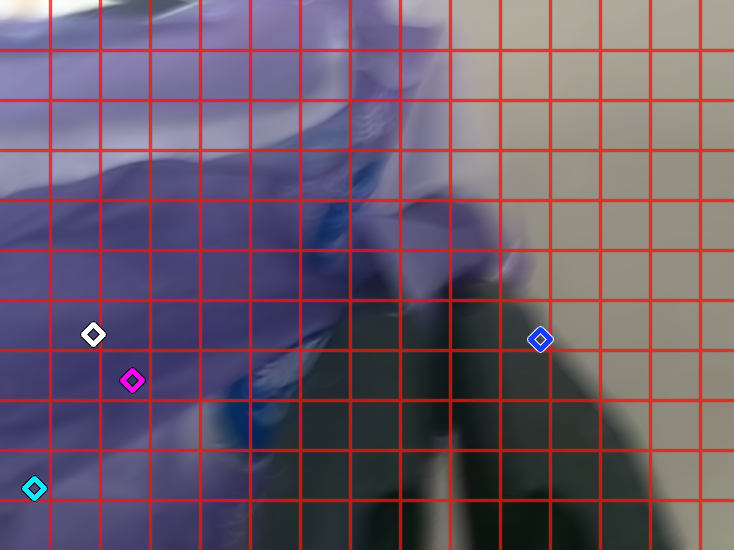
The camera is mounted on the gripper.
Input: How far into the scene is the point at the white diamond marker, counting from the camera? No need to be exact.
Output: 109 mm
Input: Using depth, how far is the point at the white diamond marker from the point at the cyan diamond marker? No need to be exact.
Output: 25 mm
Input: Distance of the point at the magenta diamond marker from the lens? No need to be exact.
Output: 107 mm
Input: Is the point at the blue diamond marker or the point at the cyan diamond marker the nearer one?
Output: the point at the blue diamond marker
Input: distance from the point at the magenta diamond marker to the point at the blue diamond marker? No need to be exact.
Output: 65 mm
